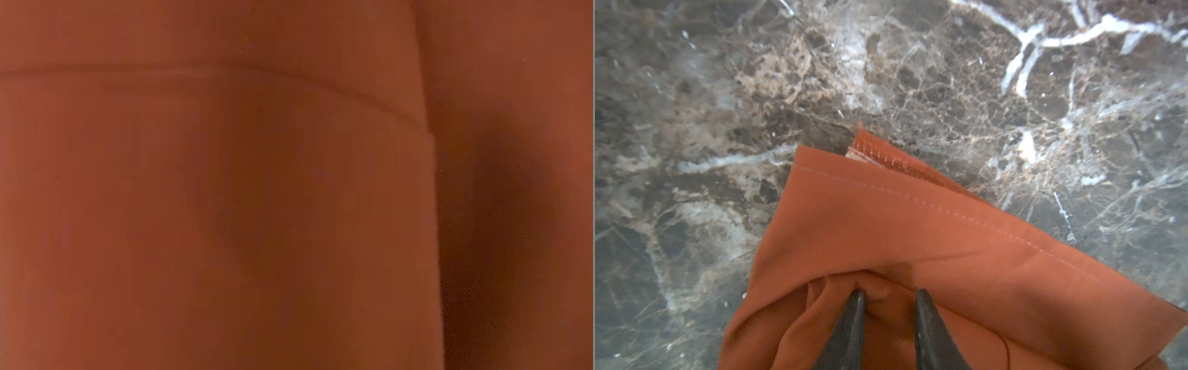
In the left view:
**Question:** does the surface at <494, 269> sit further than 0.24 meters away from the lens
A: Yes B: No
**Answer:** B

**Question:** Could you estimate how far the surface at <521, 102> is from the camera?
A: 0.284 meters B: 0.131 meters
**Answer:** B

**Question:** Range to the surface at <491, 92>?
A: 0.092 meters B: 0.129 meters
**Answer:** B

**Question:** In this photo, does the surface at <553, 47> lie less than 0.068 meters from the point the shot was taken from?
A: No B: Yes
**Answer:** A

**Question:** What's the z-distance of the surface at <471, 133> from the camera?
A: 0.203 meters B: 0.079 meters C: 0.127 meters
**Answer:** C

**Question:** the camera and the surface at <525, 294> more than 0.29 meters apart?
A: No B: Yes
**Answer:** A

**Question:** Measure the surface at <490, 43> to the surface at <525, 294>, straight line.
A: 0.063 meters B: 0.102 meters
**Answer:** A

